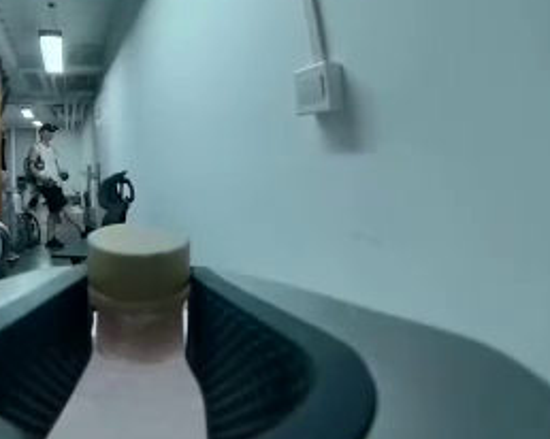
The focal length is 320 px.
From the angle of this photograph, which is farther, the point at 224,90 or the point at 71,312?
the point at 224,90

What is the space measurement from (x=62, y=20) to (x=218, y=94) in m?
2.567

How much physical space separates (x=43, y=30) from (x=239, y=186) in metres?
2.306

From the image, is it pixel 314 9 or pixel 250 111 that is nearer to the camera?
pixel 314 9

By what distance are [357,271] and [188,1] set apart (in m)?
1.105

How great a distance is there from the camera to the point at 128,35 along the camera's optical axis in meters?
1.927

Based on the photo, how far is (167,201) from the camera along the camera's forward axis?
1.573 meters

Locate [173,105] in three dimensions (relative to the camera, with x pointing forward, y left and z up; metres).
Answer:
(1.333, 0.432, 0.499)

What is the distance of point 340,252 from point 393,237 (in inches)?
5.06

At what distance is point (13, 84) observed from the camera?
2.928 m

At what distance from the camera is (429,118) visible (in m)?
0.485

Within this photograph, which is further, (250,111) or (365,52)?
(250,111)

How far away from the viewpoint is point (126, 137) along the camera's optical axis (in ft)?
7.395

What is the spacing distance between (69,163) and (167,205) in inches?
100.49

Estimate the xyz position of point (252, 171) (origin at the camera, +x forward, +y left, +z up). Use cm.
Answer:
(90.0, 5.8, 12.8)

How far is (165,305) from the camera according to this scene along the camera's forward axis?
0.096 m

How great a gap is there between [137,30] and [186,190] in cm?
127.5

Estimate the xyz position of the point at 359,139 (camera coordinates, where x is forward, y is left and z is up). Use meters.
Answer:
(0.599, -0.154, 0.135)

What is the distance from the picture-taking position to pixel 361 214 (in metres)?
0.628

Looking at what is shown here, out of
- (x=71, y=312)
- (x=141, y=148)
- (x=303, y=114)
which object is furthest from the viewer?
(x=141, y=148)

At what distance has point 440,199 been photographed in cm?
50.3

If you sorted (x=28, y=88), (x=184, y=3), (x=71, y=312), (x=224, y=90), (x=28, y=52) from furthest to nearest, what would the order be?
(x=28, y=88)
(x=28, y=52)
(x=184, y=3)
(x=224, y=90)
(x=71, y=312)

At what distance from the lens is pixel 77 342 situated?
91 mm
